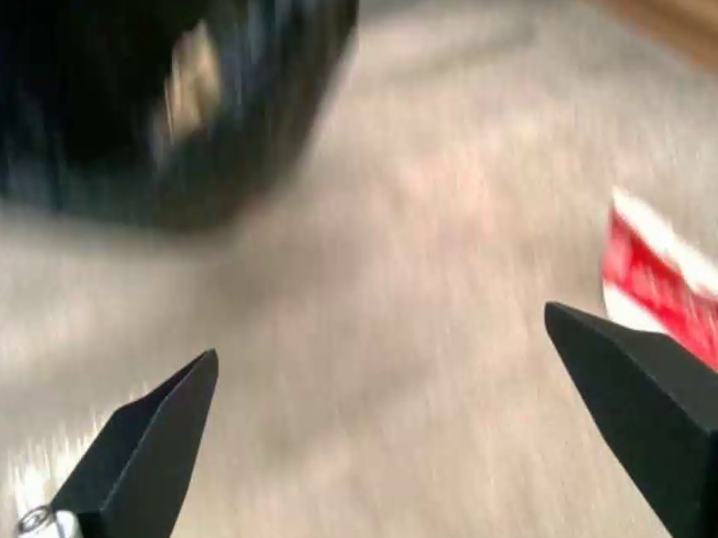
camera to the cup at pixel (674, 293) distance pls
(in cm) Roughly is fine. around 41 centimeters
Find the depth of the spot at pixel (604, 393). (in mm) around 104 millimeters
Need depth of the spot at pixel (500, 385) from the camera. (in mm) around 397 millimeters
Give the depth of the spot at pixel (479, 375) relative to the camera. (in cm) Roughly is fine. around 40 centimeters
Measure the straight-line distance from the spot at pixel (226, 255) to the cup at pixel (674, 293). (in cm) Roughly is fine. around 47 centimeters
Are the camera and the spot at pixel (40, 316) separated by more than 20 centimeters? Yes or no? yes
